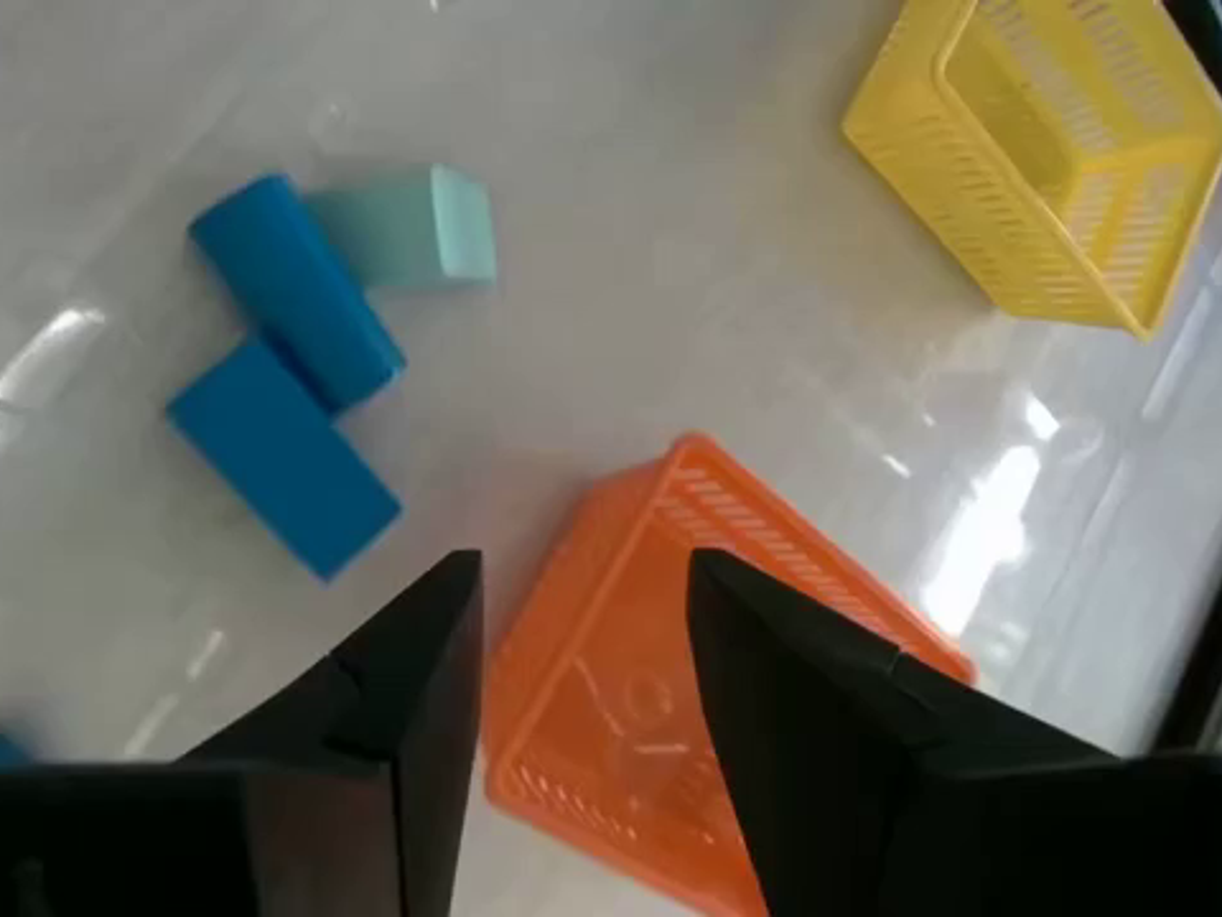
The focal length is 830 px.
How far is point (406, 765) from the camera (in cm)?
6.1
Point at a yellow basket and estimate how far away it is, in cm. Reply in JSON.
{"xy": [1037, 118], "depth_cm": 36.1}
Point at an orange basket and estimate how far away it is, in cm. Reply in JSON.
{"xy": [602, 765], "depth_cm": 28.0}
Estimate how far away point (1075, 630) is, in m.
0.398
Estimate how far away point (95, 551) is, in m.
0.216
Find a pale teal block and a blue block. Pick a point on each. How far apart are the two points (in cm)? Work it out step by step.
Pale teal block: at (406, 220), depth ≈ 22.4 cm
Blue block: at (245, 411), depth ≈ 21.0 cm
Offset in the image plane ≈ 6.5 cm
Depth offset = 22.4 - 21.0 = 1.4 cm
Distance = √(offset in the image plane² + depth offset²) = √(6.5² + 1.4²) = 6.6 cm
